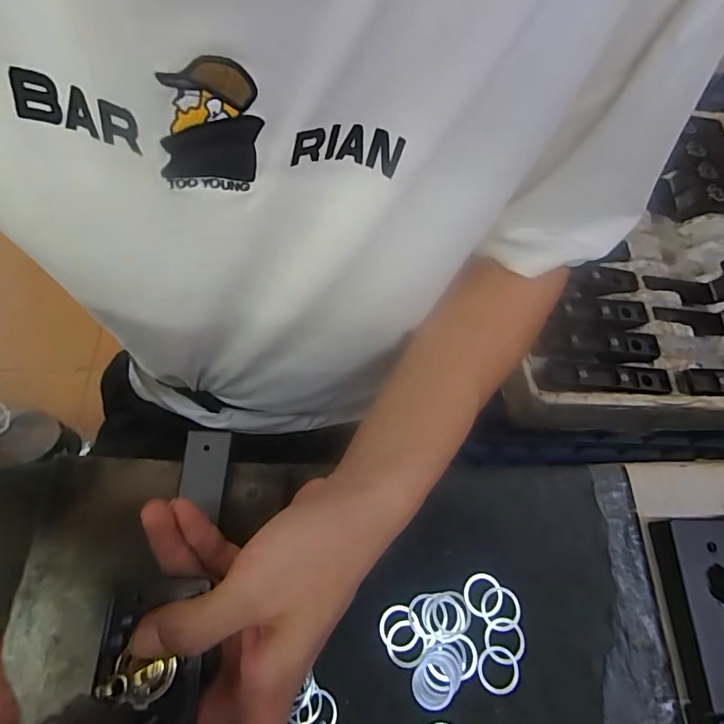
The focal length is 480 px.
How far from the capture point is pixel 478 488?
34.0 centimetres

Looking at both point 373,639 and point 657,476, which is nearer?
point 373,639

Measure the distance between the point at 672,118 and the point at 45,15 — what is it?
0.281m

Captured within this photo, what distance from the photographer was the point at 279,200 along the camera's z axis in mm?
232

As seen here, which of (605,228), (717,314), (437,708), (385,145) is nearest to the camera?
(385,145)

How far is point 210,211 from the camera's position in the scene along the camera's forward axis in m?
0.230

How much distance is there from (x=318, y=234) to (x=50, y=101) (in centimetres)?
12.3

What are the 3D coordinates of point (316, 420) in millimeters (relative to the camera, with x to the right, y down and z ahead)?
(-46, 60, 489)

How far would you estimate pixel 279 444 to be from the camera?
53.9 cm

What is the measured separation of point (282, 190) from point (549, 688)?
327 mm

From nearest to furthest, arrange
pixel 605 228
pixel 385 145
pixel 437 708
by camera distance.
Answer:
1. pixel 385 145
2. pixel 437 708
3. pixel 605 228

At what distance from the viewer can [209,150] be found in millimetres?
201

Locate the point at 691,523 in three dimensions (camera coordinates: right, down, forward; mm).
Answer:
(215, 106, 314)

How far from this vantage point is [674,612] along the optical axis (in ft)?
1.025

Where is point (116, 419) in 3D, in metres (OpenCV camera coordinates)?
(-0.264, 0.062, 0.518)

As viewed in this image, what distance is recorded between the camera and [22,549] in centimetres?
28.7

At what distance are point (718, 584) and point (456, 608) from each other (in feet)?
0.539

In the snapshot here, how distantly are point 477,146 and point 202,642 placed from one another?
25.2cm

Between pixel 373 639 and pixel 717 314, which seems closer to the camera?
pixel 373 639

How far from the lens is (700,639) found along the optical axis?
0.948 feet

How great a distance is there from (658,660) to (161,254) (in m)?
0.388

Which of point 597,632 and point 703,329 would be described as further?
point 703,329

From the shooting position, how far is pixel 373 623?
0.303m
